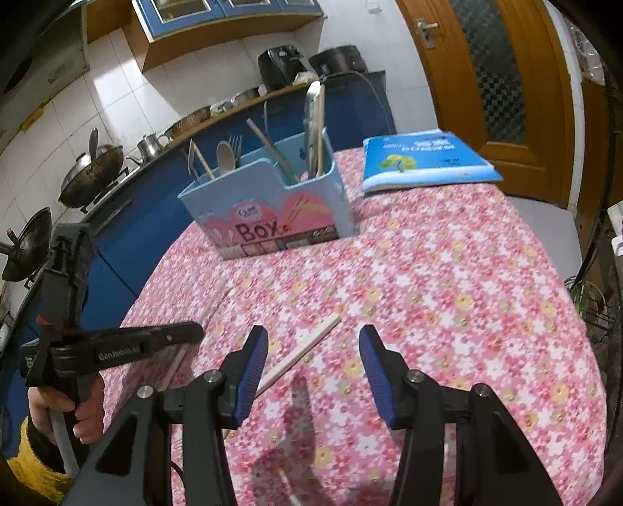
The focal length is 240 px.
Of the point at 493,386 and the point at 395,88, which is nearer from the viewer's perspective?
the point at 493,386

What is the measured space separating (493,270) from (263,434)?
20.3 cm

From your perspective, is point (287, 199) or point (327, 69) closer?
point (287, 199)

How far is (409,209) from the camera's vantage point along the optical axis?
0.254 m

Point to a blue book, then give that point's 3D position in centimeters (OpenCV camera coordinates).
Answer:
[425,160], at (17.3, -16.9, 30.8)

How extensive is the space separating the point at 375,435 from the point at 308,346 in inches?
3.09

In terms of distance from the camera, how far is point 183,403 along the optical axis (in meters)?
0.065

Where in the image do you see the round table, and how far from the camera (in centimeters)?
(467, 311), 13.4 centimeters

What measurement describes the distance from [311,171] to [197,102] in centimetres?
116.7

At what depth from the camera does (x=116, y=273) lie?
0.522m

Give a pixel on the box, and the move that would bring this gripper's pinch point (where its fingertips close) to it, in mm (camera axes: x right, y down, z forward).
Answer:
(268, 210), offset (-46, -98, 108)

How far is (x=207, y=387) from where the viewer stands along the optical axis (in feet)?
0.224

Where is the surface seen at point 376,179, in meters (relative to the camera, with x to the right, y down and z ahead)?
(0.084, -0.120, 0.290)

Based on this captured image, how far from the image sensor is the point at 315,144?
225mm

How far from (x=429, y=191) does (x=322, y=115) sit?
0.154m

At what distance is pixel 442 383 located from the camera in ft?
0.362

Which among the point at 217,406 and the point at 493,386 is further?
the point at 493,386

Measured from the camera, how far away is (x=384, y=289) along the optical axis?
0.177 m

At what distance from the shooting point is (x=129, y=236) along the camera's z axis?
20.90 inches

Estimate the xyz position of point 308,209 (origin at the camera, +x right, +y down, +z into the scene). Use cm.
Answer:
(-0.4, -6.1, 23.3)
